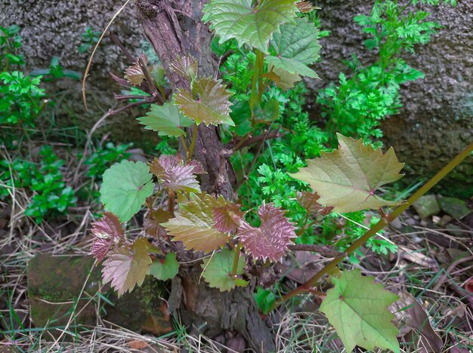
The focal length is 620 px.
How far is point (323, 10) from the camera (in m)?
1.01
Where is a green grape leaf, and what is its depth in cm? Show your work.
Position in the image: (351, 176)
Edges: (289, 174), (401, 174)
Size in the image = 401 - 289 = 112 px
Real size ~ 11.5 cm
Distance = focal length * real size / size in the image = 620 * 11.5 / 112 = 63.7 cm
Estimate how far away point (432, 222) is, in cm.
105.4
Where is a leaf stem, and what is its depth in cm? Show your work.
Position in the image: (193, 142)
Edges: (189, 160), (196, 124)
Size in the image = sqrt((196 - 189)**2 + (160 - 124)**2) = 37 px
Real size ~ 4.1 cm
Distance = focal length * real size / size in the image = 620 * 4.1 / 37 = 68.7 cm
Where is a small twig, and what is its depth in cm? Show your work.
Position in the image: (317, 250)
Edges: (289, 245), (346, 254)
Size in the image = sqrt((346 - 289)**2 + (254 - 245)**2) = 58 px
Real size ~ 6.6 cm
Distance = focal length * real size / size in the image = 620 * 6.6 / 58 = 70.6 cm
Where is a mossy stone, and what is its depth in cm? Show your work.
Position in the image: (69, 285)
Edges: (28, 282), (168, 315)
Size in the image = sqrt((168 - 28)**2 + (315 - 282)**2) = 144 px
Real size ~ 20.3 cm
Distance = focal length * real size / size in the image = 620 * 20.3 / 144 = 87.4 cm
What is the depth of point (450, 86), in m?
1.01
